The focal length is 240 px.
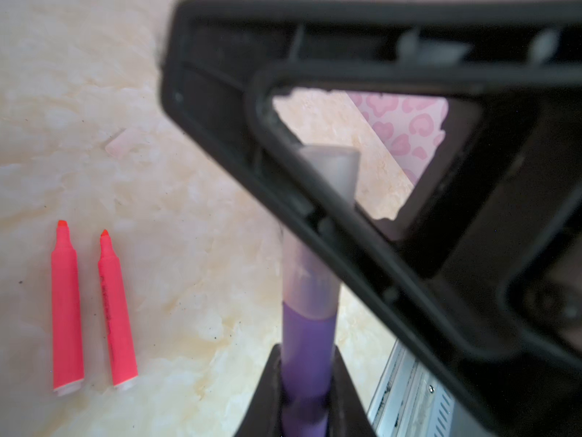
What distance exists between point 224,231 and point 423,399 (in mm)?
353

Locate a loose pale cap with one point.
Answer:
(129,142)

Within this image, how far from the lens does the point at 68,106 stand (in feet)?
0.87

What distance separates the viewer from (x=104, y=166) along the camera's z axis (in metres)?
0.26

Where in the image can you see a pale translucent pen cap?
[309, 279]

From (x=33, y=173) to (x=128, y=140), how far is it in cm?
8.5

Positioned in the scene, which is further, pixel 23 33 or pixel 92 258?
pixel 23 33

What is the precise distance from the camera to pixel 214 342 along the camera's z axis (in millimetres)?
241

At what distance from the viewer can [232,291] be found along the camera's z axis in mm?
271

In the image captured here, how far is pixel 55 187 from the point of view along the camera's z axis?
0.23 metres

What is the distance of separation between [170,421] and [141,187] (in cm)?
20.5

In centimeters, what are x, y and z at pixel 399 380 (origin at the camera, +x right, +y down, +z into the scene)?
(15.2, 21.0, 33.4)

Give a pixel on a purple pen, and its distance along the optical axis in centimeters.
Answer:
[309, 341], 6.5 centimeters

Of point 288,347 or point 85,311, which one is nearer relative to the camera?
point 288,347

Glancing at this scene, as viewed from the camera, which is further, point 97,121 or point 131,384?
point 97,121

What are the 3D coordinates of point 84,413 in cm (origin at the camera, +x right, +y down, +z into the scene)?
(-14.6, 12.9, 18.1)

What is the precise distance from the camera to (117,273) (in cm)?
21.8

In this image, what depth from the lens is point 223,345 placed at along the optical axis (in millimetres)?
243

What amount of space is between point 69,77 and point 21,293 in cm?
22.0

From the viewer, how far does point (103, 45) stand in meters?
0.32
